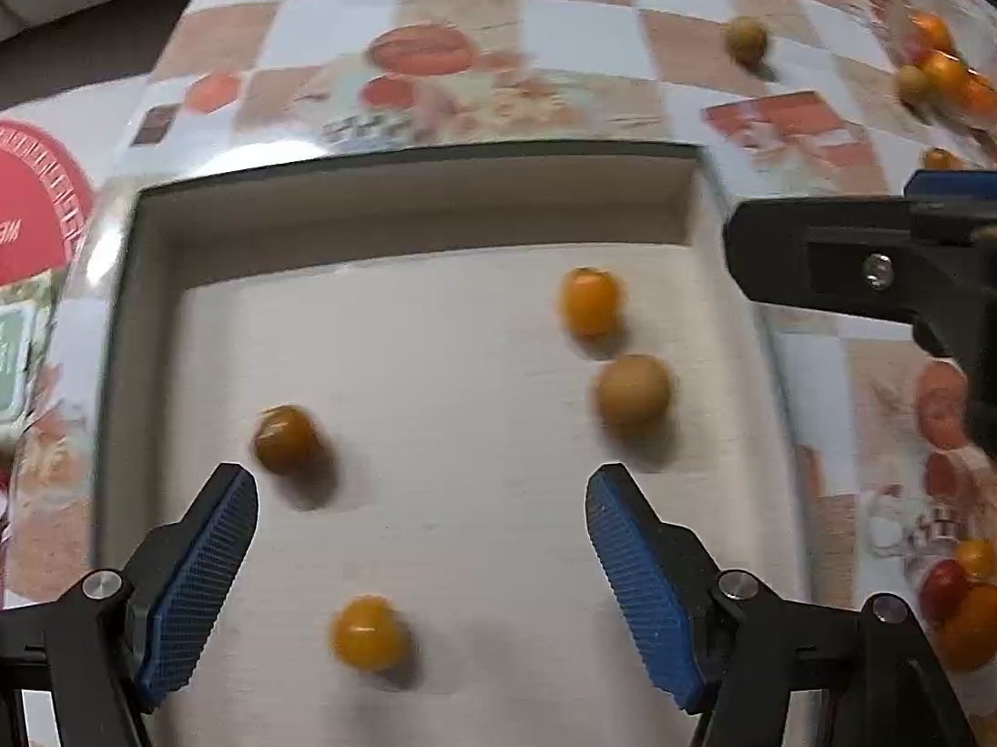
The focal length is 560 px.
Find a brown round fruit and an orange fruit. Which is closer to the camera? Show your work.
Brown round fruit: at (286, 439), depth ≈ 15.7 cm
Orange fruit: at (367, 632), depth ≈ 13.4 cm
Comparison: 13.4 < 15.7
Closer to the camera: orange fruit
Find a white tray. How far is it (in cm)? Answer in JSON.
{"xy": [371, 291], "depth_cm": 19.5}
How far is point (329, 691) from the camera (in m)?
0.14
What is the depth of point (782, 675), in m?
0.05
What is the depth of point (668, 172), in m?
0.19
